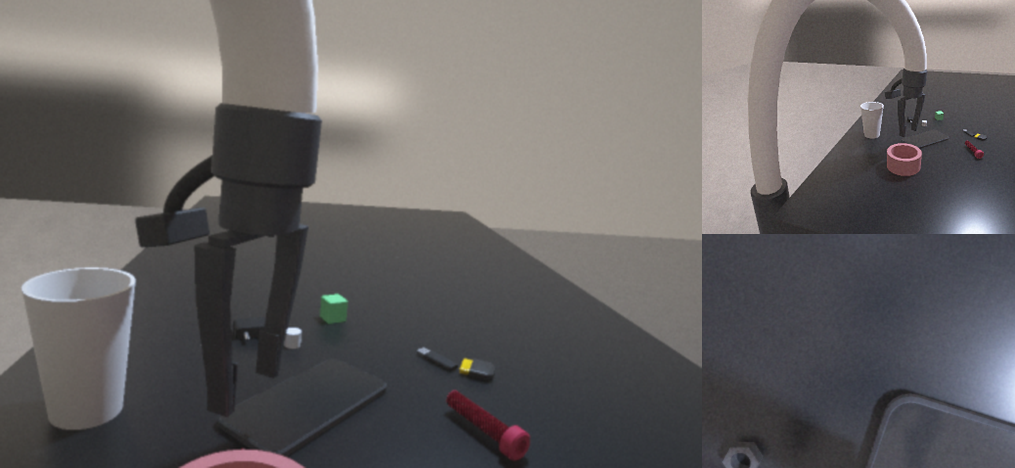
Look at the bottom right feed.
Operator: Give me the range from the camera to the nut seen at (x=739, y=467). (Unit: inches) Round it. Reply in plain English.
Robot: In camera coordinates, the nut seen at (x=739, y=467) has a depth of 6 in.
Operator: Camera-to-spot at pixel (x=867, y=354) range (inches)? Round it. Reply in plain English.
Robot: The range from the camera to the spot at pixel (x=867, y=354) is 6 in.
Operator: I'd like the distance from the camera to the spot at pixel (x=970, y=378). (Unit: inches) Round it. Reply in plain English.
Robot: Relative to the camera, the spot at pixel (x=970, y=378) sits at a depth of 6 in.
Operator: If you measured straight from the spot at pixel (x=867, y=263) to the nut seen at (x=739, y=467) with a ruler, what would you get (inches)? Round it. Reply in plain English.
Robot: A string stretched from the spot at pixel (x=867, y=263) to the nut seen at (x=739, y=467) would measure 4 in.
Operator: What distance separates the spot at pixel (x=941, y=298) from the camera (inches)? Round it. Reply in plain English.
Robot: The spot at pixel (x=941, y=298) lies at roughly 6 in from the camera.
